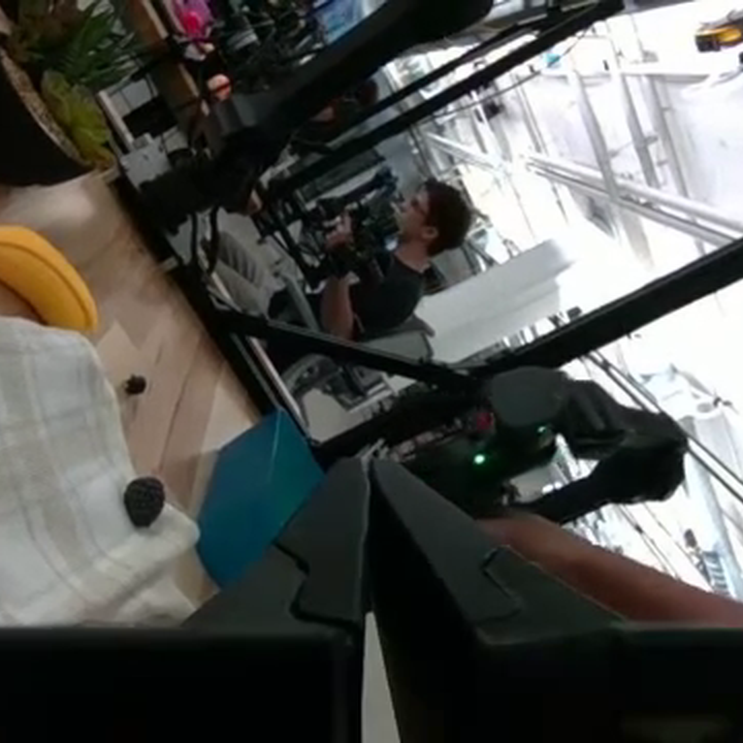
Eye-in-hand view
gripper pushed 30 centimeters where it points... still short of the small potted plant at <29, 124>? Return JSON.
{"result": true}

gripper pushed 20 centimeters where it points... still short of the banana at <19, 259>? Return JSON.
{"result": true}

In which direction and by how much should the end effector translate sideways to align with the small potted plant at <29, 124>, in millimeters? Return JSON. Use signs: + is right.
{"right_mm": -197}

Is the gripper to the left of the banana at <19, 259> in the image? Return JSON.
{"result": false}

